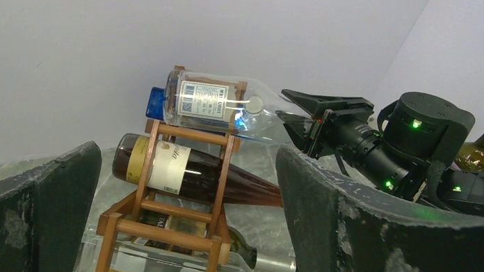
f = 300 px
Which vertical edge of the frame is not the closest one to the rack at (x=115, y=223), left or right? right
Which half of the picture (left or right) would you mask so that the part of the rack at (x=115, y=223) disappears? left
